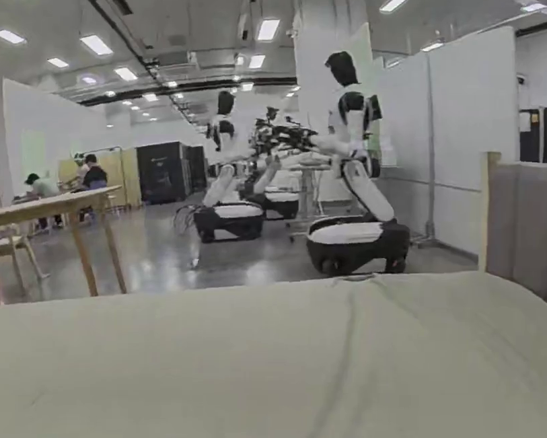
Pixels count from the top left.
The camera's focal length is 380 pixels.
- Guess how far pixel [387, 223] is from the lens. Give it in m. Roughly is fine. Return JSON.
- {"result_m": 2.6}
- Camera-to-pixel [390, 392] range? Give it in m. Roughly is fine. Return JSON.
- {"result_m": 0.5}
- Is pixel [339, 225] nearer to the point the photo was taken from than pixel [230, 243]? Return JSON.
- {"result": true}
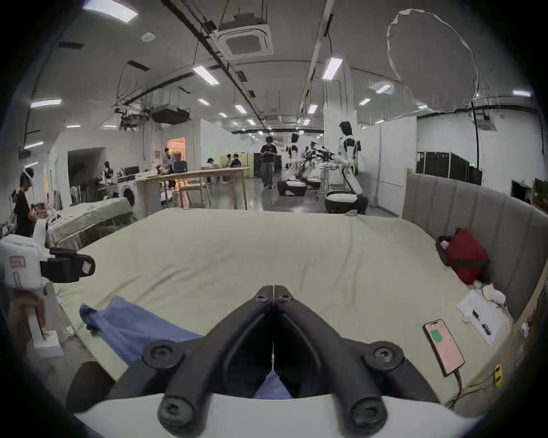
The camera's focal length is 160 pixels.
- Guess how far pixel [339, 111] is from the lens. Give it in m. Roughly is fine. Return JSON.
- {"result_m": 4.6}
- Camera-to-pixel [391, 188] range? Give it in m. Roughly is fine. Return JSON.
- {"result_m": 2.5}
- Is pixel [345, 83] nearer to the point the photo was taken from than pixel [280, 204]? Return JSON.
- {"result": false}
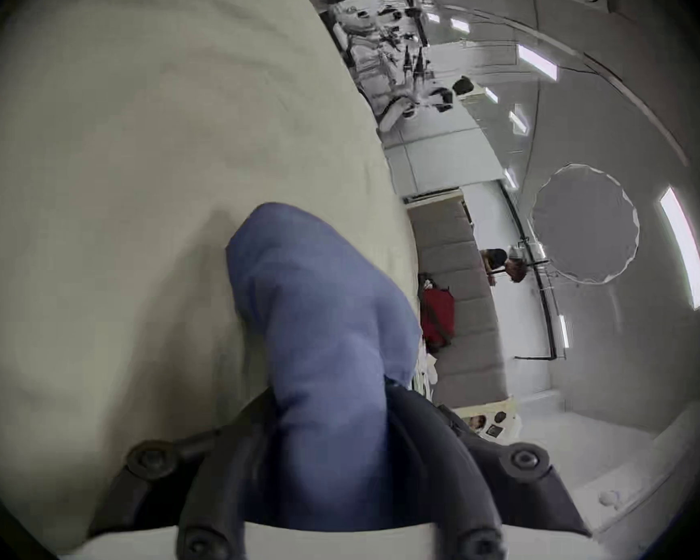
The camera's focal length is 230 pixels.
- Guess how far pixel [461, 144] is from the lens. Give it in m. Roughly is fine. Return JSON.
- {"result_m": 2.7}
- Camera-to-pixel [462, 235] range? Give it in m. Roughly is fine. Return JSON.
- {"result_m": 1.2}
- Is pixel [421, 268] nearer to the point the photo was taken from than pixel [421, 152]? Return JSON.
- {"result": true}
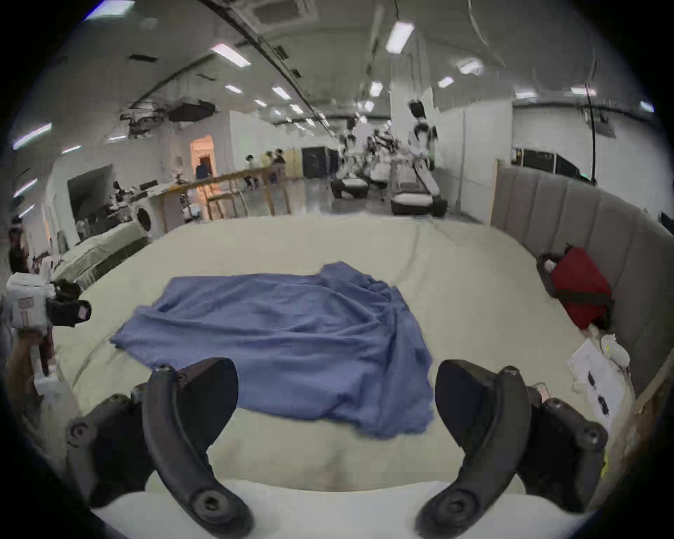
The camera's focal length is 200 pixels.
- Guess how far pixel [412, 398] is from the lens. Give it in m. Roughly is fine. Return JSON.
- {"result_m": 0.2}
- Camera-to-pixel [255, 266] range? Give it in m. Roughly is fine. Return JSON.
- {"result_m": 0.6}
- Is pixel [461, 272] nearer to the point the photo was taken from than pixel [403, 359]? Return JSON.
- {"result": false}
